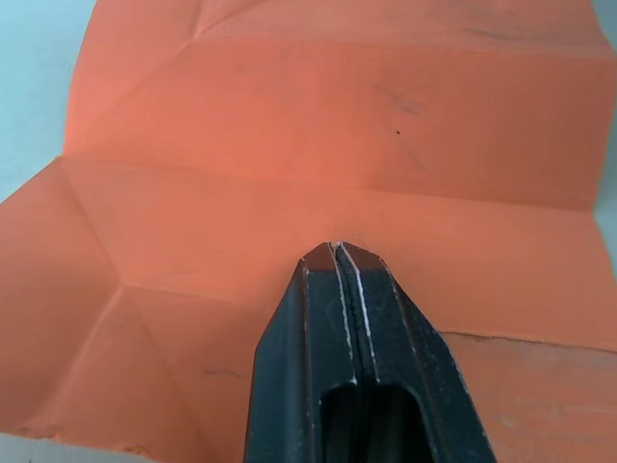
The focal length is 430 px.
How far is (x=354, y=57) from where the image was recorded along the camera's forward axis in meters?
0.116

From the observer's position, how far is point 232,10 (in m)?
0.119

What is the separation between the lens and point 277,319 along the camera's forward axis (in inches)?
2.79

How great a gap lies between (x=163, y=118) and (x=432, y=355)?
98 millimetres

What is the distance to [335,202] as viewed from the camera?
4.37 inches

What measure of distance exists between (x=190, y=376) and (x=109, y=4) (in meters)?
0.115

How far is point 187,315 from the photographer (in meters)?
0.093

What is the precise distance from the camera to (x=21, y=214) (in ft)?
0.348

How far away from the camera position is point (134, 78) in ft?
0.406

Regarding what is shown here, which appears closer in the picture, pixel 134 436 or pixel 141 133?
pixel 134 436

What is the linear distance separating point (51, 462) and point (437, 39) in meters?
0.129

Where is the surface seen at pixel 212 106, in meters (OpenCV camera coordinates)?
(-0.028, -0.036, 0.123)

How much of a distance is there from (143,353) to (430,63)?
10.0cm

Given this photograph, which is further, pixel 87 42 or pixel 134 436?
pixel 87 42

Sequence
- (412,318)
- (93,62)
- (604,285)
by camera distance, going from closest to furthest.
(412,318)
(604,285)
(93,62)

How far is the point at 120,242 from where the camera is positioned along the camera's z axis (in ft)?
0.347

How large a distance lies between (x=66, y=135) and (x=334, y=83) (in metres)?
0.078

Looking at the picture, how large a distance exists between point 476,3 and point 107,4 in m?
0.114

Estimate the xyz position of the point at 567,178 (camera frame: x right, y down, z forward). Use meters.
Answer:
(0.067, -0.014, 0.111)

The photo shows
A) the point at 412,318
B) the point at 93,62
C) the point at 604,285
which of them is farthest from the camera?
the point at 93,62

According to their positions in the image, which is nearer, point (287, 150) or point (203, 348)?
point (203, 348)

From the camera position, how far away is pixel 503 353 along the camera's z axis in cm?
8.9

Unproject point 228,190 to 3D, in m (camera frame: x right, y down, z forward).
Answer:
(-0.021, -0.011, 0.114)
